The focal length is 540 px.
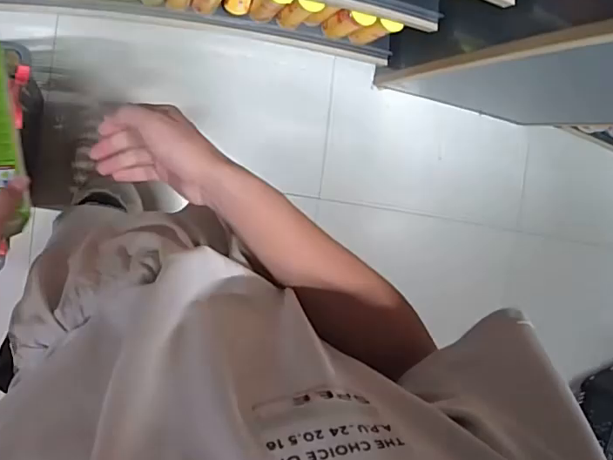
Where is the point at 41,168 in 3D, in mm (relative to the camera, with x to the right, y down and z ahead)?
(-692, -167, 1279)

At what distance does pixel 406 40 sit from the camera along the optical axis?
53.56 inches

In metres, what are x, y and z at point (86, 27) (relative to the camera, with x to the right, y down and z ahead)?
(-0.561, -0.553, 1.279)

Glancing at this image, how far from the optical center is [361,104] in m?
1.561

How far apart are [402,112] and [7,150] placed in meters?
1.335

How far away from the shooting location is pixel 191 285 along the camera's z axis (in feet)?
1.171

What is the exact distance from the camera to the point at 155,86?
4.499ft

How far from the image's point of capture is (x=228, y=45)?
1423mm

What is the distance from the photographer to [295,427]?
253 millimetres

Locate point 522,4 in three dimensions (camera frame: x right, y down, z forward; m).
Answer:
(0.456, -0.407, 0.920)

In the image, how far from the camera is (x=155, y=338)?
12.26 inches

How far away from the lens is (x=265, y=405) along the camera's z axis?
0.894 ft

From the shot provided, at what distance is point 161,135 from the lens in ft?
1.407
